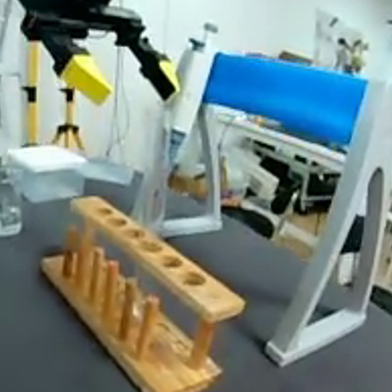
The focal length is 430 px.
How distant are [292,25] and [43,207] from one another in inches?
154.37

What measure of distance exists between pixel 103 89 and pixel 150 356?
8.68 inches

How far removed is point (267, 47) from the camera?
3784 millimetres

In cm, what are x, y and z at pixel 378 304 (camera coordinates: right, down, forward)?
(69.4, 33.7, 143.0)

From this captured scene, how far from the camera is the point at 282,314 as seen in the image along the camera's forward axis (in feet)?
1.565

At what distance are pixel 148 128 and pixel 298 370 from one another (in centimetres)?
284.5

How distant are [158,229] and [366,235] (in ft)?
0.959

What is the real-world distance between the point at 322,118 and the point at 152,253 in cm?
21.7

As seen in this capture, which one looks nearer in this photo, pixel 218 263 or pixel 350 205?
pixel 350 205

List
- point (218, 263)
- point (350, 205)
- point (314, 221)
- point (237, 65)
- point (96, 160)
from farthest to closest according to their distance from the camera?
point (314, 221)
point (96, 160)
point (218, 263)
point (237, 65)
point (350, 205)

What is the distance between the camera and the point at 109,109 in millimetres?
2843

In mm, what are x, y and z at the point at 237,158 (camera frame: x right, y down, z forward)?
(345, -303, 3466)

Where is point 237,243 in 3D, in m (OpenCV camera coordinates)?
(0.064, 0.068, 0.645)

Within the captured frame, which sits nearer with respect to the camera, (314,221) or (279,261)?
(279,261)

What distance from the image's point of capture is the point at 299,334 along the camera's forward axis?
38.7cm

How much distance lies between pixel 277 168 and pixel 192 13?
1396 millimetres

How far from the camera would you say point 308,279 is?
0.384 m

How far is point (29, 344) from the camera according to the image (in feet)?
1.108

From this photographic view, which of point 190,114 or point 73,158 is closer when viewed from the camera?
point 190,114

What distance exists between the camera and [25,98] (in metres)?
1.876

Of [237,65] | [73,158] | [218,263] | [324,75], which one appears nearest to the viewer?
[324,75]

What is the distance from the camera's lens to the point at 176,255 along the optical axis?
37.1 cm

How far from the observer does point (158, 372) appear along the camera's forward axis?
325mm
